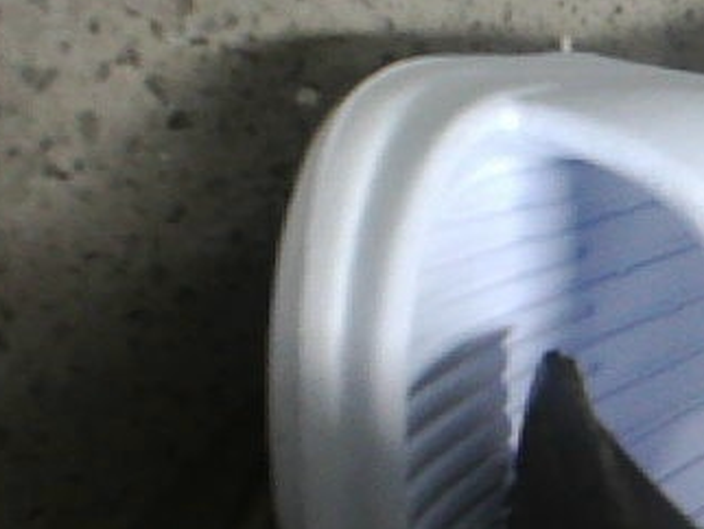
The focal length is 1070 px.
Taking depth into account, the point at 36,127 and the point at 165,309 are 23 mm apart.
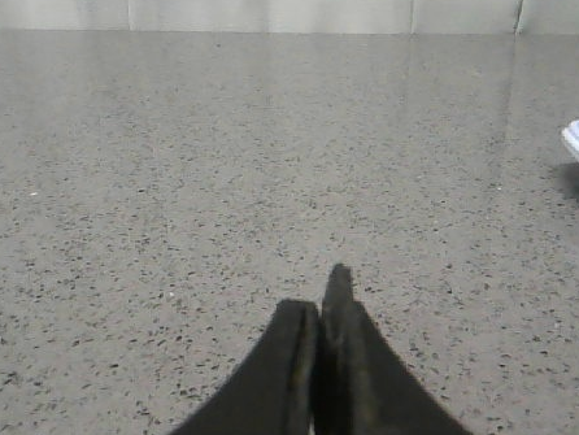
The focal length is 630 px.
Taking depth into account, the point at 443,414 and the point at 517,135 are 370 mm apart.
